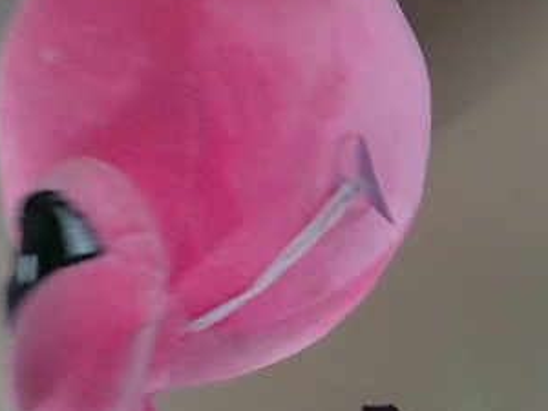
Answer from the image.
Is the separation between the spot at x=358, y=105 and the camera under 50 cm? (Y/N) Y.
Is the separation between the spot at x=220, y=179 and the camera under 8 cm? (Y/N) N.
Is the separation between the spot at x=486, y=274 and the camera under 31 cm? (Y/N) N.
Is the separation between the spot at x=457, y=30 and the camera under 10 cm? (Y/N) N.
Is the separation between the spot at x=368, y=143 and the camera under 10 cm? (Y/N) N.
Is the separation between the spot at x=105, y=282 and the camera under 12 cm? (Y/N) N.
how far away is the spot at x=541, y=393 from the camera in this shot 51.5 cm.
